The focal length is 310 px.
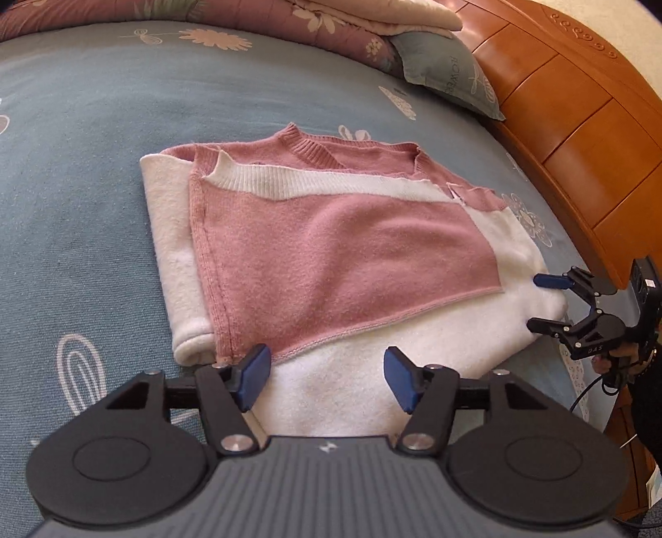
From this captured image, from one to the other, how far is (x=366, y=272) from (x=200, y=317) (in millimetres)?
122

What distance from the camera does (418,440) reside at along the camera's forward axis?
60 millimetres

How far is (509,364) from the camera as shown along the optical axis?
0.863 ft

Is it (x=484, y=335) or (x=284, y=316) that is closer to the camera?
(x=284, y=316)

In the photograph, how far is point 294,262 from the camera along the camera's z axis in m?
0.199

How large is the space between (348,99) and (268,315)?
0.431 meters

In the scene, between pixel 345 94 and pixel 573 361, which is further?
pixel 345 94

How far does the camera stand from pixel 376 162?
0.350 metres

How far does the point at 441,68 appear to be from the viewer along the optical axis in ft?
2.118

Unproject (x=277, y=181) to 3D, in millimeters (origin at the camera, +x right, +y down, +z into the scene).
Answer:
(-40, -78, 237)

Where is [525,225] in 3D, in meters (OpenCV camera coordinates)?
(0.390, -0.107, 0.512)

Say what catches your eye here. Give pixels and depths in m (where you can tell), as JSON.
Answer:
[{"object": "wooden headboard", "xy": [579, 124]}, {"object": "sweater", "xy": [343, 265], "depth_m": 0.213}]

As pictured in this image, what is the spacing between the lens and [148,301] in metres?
0.155

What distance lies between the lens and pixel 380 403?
170mm

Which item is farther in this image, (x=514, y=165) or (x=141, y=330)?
(x=514, y=165)

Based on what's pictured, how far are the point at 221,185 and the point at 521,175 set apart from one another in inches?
34.53

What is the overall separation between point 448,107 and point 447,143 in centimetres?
35.7

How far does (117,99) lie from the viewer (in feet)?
0.747
